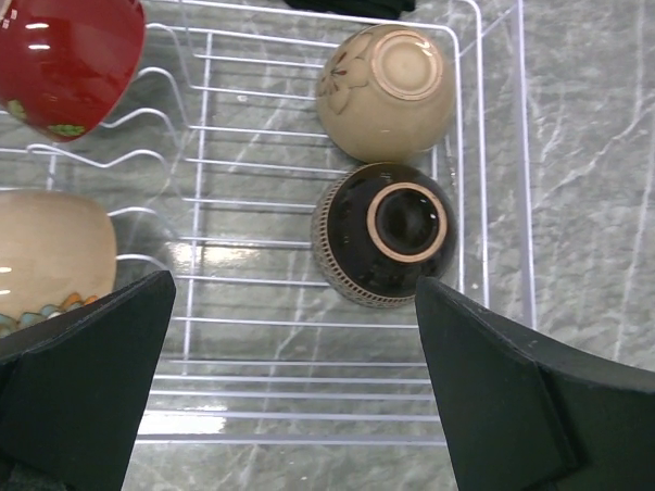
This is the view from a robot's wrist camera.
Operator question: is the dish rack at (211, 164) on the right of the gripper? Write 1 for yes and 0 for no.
0

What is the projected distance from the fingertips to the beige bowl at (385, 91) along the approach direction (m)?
Still 0.180 meters.

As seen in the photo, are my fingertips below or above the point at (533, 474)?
The fingertips appear above the point at (533, 474) in the photo.

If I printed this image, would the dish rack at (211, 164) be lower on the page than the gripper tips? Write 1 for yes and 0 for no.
0.

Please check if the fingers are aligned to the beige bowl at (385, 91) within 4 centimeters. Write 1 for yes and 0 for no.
0

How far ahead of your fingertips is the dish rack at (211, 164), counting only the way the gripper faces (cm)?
Roughly 18.7 centimeters ahead of the tips.

